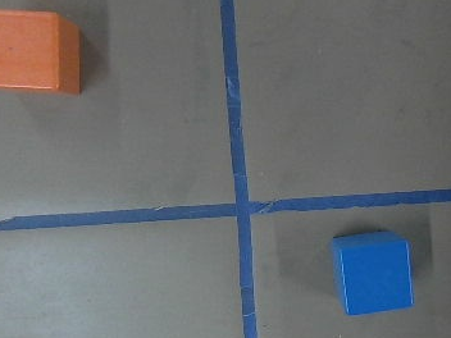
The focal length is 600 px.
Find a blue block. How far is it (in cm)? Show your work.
Position in the image: (372, 261)
Edges: (369, 234), (376, 312)
Size in the image = √((376 - 369)² + (312 - 234)²) = 78 px
Real size ≈ 5.8 cm
Depth = focal length × real size / size in the image = 600 × 5.8 / 78 = 44.6 cm
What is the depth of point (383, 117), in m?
0.445
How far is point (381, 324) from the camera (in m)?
0.474
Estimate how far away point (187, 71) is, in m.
0.435
